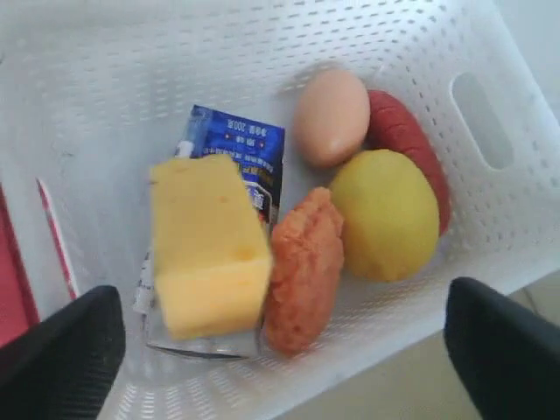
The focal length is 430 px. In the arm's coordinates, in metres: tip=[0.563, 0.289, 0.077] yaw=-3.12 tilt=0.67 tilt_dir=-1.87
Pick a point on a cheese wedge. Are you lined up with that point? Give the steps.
Cheese wedge: at (210, 245)
Spot straight below the gripper: (256, 313)
Error right in the image ~ -0.021 m
Error up in the image ~ 0.019 m
Image right, in the arm's axes = (cos(yaw), sin(yaw)) = (cos(-3.12), sin(-3.12)) = (-1.000, -0.022)
Image up, in the arm's axes = (-sin(yaw), cos(yaw)) = (0.022, -1.000)
Move = error right * image right + error up * image up = -0.021 * (-1.000, -0.022) + 0.019 * (0.022, -1.000) = (0.021, -0.019) m
Target = tip + move = (0.563, 0.289) + (0.021, -0.019) = (0.584, 0.270) m
Distance to move = sqrt(0.021**2 + (-0.019)**2) = 0.028 m
Lined up (within 0.02 m)? 0.028 >= 0.02, so no
